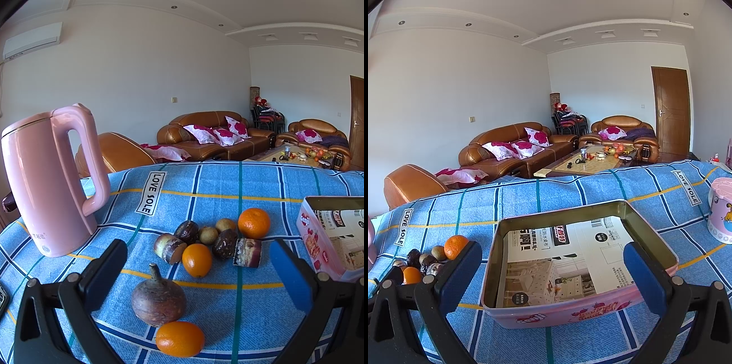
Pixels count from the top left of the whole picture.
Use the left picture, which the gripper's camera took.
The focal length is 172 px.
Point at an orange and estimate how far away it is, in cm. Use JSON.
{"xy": [196, 259], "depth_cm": 17.8}
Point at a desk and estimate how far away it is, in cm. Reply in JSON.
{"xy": [259, 185], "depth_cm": 29.4}
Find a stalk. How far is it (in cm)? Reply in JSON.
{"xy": [169, 248], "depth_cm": 18.9}
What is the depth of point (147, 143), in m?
2.338
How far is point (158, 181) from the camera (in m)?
0.320
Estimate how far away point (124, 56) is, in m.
1.611
